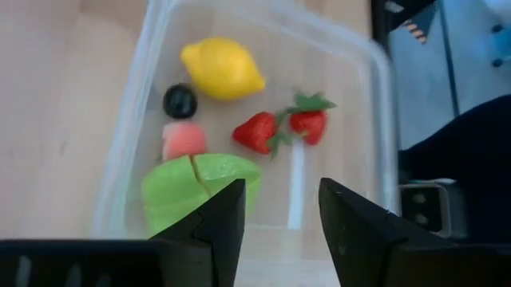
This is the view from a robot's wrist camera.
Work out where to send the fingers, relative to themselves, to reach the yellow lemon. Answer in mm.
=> Left by 36 mm, up by 49 mm, forward by 84 mm.
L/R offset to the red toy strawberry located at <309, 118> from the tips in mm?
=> Right by 34 mm.
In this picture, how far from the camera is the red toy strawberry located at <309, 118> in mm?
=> Roughly 222 mm.
